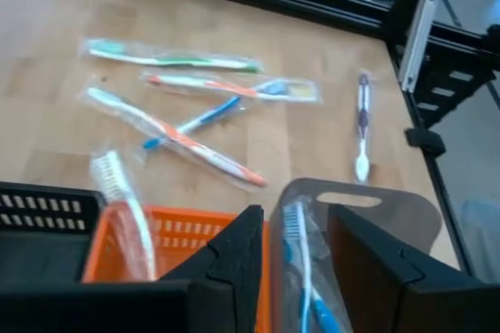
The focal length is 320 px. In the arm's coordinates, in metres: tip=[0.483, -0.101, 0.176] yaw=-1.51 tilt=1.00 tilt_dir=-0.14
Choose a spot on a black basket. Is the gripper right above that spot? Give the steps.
Black basket: pixel (21, 225)
Going straight down, the gripper lands at: (210, 309)
Offset right in the image ≈ -0.143 m
Offset up in the image ≈ 0.046 m
Image right, in the arm's axes = (cos(yaw), sin(yaw)) = (cos(-1.51), sin(-1.51)) = (0.061, -0.998)
Image up, in the arm's axes = (-sin(yaw), cos(yaw)) = (0.998, 0.061)
Move = offset right × image right + offset up × image up = -0.143 × (0.061, -0.998) + 0.046 × (0.998, 0.061) = (0.037, 0.146) m
Goal = tip + move = (0.483, -0.101) + (0.037, 0.146) = (0.520, 0.045) m
Length of the move = √(0.037² + 0.146²) = 0.151 m
Lined up (within 0.02 m)? 0.151 ≥ 0.02, so no
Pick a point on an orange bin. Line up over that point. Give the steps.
Orange bin: pixel (186, 228)
Going straight down, the gripper lands at: (210, 309)
Offset right in the image ≈ -0.028 m
Offset up in the image ≈ 0.046 m
Image right, in the arm's axes = (cos(yaw), sin(yaw)) = (cos(-1.51), sin(-1.51)) = (0.061, -0.998)
Image up, in the arm's axes = (-sin(yaw), cos(yaw)) = (0.998, 0.061)
Move = offset right × image right + offset up × image up = -0.028 × (0.061, -0.998) + 0.046 × (0.998, 0.061) = (0.044, 0.031) m
Goal = tip + move = (0.483, -0.101) + (0.044, 0.031) = (0.527, -0.070) m
Length of the move = √(0.044² + 0.031²) = 0.054 m
Lined up before the move (within 0.02 m)? 0.054 ≥ 0.02, so no
